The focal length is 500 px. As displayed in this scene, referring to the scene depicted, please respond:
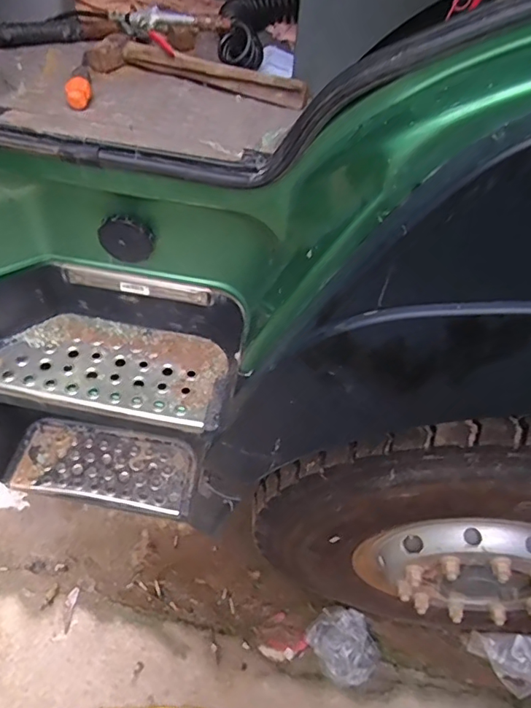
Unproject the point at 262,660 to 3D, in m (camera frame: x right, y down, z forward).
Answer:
(-0.010, 0.929, 1.524)

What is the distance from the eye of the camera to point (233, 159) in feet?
2.162

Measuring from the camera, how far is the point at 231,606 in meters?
1.630

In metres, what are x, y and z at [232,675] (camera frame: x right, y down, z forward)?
(-0.097, 0.942, 1.475)

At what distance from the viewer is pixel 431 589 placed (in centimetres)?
137.3

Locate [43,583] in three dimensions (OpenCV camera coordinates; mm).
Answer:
(-712, 735, 1612)

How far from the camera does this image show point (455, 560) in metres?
1.149

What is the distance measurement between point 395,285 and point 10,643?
5.023 ft

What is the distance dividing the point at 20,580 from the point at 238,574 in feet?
2.307

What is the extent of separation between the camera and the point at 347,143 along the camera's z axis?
58.0 centimetres

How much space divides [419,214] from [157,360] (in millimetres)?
620

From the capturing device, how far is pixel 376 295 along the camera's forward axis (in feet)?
1.925

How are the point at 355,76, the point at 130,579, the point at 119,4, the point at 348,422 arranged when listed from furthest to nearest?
the point at 130,579, the point at 119,4, the point at 348,422, the point at 355,76

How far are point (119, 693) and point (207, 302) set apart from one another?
3.798ft

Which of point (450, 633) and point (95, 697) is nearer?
point (95, 697)

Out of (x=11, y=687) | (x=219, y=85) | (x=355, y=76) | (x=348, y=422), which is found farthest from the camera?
(x=11, y=687)

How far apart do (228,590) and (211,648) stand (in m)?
0.183

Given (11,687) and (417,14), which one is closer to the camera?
(417,14)

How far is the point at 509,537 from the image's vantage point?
1111 millimetres

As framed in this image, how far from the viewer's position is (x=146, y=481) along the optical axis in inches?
47.59

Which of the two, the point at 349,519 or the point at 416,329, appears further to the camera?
the point at 349,519

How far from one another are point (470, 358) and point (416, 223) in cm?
19.9

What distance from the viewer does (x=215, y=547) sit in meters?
1.746
